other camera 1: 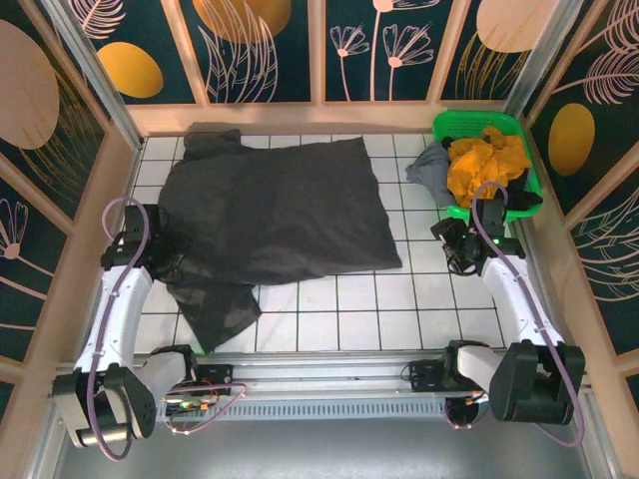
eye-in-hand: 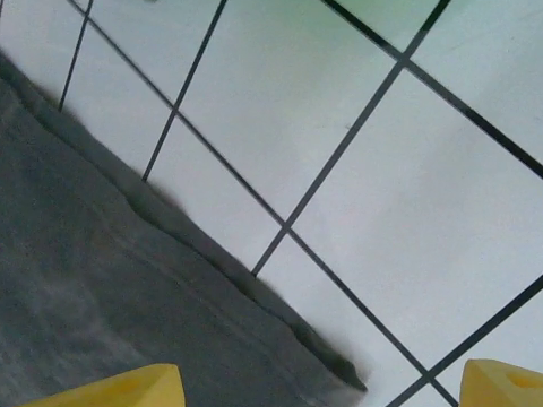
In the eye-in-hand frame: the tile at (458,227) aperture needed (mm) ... 94
